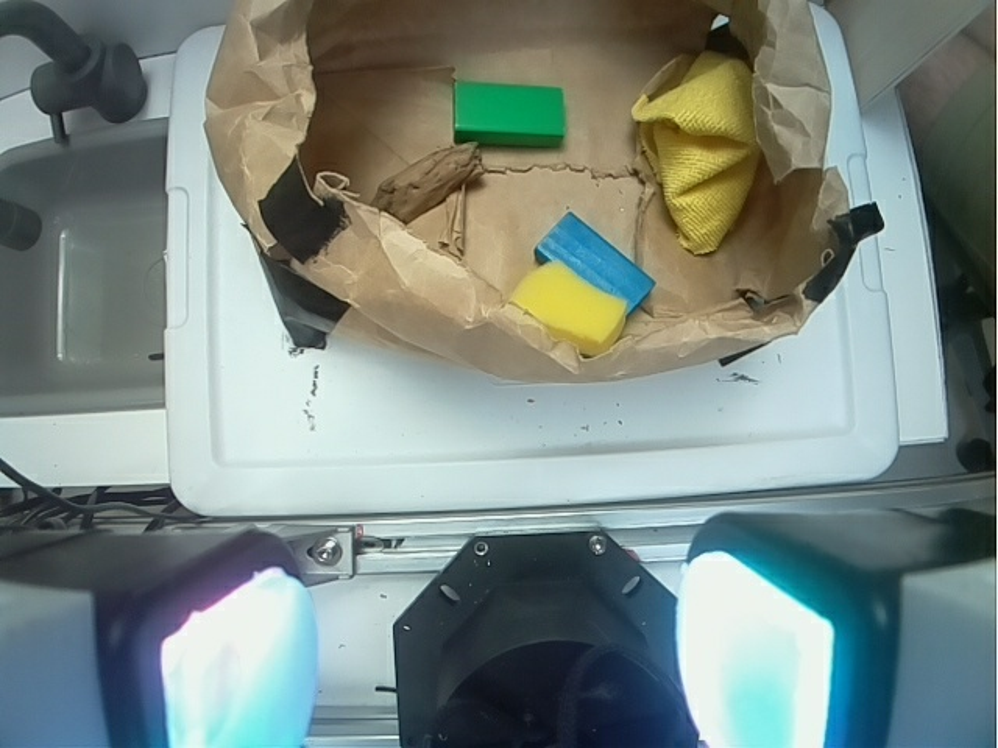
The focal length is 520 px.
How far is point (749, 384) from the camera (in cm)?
28.2
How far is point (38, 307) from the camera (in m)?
0.303
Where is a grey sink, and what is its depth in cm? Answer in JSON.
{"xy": [77, 296], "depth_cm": 30.3}
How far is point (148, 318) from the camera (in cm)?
29.9
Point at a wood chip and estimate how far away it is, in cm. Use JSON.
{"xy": [426, 179], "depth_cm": 27.4}
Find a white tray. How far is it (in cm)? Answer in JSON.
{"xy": [515, 444], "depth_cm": 28.2}
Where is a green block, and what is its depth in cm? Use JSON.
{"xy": [509, 114], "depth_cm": 27.7}
